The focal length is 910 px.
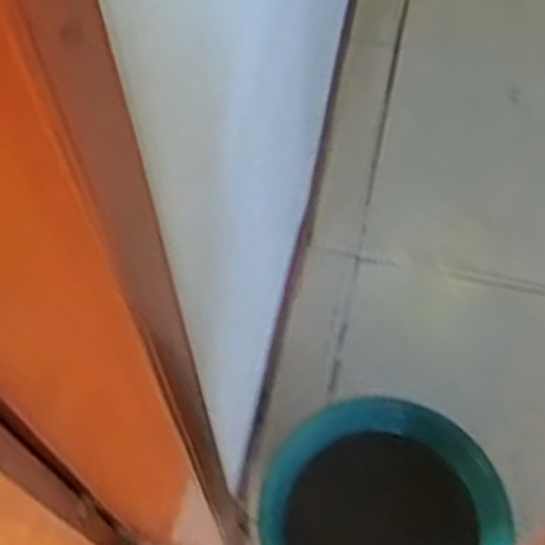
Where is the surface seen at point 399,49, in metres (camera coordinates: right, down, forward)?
(0.261, -0.460, 1.876)

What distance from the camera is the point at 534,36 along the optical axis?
6.230 feet

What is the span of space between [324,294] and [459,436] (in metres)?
0.336

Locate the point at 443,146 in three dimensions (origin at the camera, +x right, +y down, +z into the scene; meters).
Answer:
(0.330, -0.247, 1.802)

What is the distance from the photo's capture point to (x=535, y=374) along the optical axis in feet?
5.366

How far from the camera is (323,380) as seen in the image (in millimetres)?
1584

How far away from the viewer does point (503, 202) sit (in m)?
1.793

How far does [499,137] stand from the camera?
1.825m

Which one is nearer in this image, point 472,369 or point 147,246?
point 147,246

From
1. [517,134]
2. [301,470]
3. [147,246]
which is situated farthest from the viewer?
[517,134]

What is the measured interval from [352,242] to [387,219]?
0.276 ft

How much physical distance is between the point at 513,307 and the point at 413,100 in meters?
0.451

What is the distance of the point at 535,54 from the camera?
1.884 metres

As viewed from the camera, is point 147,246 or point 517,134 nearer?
point 147,246

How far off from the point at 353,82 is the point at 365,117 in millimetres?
108

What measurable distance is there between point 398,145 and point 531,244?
1.013ft

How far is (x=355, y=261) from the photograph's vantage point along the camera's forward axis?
1663mm

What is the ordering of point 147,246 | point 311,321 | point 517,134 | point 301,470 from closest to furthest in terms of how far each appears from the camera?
point 147,246 → point 301,470 → point 311,321 → point 517,134

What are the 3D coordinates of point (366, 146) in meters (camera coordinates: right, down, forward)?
(0.180, -0.244, 1.770)

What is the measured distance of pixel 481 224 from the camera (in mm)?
1756

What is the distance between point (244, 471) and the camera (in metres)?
1.492

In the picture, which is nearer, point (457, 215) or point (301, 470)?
point (301, 470)

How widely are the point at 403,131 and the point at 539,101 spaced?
286 millimetres
